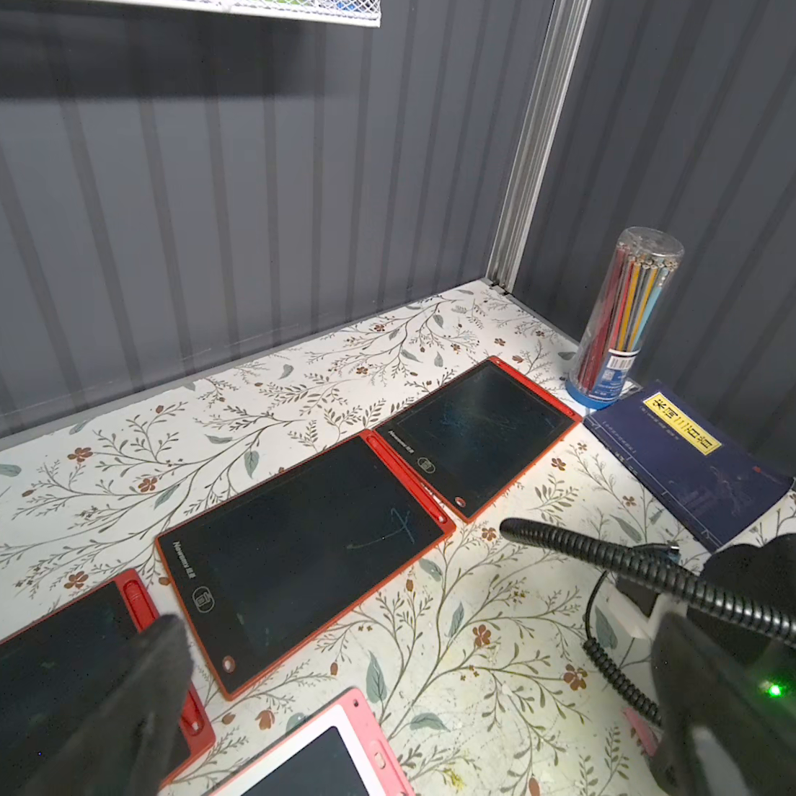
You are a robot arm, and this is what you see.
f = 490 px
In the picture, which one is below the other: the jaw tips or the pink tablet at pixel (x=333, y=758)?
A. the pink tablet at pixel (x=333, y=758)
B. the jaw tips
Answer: A
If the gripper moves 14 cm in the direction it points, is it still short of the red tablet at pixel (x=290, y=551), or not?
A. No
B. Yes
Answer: B
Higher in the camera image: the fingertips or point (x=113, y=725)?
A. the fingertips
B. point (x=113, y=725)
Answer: A
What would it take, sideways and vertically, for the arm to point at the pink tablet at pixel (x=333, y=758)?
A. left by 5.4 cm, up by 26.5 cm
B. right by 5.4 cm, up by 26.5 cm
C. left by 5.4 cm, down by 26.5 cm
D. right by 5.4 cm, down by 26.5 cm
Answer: C
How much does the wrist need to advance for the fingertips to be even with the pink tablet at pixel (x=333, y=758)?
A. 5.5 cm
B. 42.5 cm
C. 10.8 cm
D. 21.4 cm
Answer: C
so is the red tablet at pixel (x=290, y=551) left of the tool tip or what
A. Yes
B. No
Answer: A
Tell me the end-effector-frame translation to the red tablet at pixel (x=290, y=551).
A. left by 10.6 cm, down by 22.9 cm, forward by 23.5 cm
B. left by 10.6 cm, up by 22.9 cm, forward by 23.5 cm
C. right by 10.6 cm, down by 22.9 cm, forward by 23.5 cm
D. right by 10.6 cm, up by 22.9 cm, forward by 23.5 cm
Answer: A
